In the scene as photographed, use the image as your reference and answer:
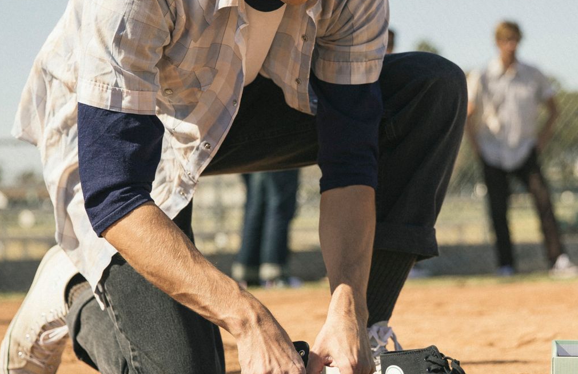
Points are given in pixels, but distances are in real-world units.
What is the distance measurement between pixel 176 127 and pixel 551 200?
5.05 meters

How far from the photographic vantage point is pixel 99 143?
2.06m

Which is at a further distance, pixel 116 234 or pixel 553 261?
pixel 553 261

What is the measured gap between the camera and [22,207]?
25.1 feet

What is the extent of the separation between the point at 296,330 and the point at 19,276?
3463mm

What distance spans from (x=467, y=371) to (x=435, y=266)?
4358 millimetres

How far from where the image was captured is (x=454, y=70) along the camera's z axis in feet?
9.15

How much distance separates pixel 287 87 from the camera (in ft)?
8.46

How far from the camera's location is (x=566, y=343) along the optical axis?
2.34 m

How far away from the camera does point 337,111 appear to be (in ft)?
8.18

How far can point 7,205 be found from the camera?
7683 mm

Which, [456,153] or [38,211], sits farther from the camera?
[38,211]

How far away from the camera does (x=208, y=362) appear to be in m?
2.41

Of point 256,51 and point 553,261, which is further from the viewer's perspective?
point 553,261

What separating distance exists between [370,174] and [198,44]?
0.54 metres

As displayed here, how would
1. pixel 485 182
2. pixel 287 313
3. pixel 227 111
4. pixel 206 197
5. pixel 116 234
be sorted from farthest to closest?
pixel 206 197
pixel 485 182
pixel 287 313
pixel 227 111
pixel 116 234

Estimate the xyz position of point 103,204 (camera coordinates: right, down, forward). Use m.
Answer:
(-0.39, 0.04, 2.05)

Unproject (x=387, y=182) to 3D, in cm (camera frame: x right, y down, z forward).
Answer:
(28, -1, 271)

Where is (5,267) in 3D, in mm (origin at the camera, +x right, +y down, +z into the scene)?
(-2096, 597, 7282)

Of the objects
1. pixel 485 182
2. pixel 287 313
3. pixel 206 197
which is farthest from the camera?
pixel 206 197

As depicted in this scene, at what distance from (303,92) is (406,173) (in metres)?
0.39

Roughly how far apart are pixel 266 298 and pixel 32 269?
2168 millimetres

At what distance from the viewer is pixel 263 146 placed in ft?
9.11
